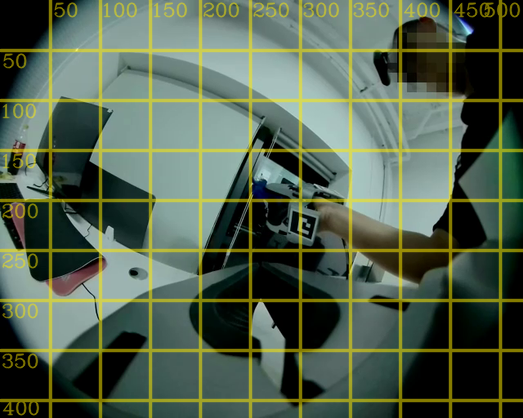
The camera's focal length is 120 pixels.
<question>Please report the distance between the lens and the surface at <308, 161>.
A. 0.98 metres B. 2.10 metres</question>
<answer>A. 0.98 metres</answer>
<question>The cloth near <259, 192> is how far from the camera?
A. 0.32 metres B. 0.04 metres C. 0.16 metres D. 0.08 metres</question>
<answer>A. 0.32 metres</answer>
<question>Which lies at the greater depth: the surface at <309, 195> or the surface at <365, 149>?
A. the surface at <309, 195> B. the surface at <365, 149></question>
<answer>B. the surface at <365, 149></answer>
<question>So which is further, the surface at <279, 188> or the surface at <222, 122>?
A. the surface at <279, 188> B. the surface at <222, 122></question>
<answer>B. the surface at <222, 122></answer>
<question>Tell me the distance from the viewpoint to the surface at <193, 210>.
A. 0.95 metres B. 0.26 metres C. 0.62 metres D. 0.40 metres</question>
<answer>C. 0.62 metres</answer>
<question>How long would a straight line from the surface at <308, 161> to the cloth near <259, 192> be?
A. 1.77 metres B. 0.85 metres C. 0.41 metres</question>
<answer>B. 0.85 metres</answer>
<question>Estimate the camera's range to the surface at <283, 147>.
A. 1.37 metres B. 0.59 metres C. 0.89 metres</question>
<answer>C. 0.89 metres</answer>
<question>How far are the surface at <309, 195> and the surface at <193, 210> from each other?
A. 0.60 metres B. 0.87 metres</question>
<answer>A. 0.60 metres</answer>
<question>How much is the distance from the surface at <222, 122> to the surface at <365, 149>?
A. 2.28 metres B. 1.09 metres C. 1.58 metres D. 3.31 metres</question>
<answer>C. 1.58 metres</answer>
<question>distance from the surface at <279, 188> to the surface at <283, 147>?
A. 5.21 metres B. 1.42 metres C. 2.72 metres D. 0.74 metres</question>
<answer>D. 0.74 metres</answer>
